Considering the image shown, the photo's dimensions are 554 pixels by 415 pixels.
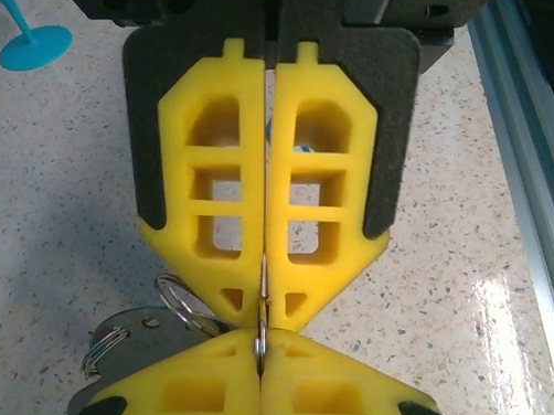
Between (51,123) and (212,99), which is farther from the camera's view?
(51,123)

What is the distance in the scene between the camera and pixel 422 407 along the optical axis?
0.064 meters

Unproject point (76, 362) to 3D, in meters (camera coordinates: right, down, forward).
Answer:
(-0.108, 0.084, 0.227)

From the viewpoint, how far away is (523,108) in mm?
308

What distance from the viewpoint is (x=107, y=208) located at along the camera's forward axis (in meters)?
0.288

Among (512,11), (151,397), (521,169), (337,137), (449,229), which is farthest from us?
(512,11)

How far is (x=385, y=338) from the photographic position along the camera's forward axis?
8.70 inches

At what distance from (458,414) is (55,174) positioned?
29.6 centimetres

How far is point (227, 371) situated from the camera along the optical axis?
7.3 cm

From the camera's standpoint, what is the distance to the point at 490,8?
1.260 ft

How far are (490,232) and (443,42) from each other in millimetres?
165

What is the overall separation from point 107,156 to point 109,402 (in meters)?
0.283

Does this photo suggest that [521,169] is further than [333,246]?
Yes

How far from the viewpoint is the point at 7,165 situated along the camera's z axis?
0.322 meters

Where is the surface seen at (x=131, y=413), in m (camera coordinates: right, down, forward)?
(-0.021, 0.030, 0.061)

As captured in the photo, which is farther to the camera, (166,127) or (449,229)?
(449,229)

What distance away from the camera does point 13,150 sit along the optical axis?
13.04 inches

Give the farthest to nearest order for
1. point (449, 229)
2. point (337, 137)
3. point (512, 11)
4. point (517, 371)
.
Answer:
point (512, 11) → point (449, 229) → point (517, 371) → point (337, 137)

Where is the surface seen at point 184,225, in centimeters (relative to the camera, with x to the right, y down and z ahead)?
(-1.9, 0.4, 8.6)

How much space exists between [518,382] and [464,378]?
2.3 centimetres

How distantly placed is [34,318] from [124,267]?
0.058 meters

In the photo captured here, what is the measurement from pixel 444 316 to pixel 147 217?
0.611 feet

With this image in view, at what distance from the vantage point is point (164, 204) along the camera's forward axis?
0.084 metres
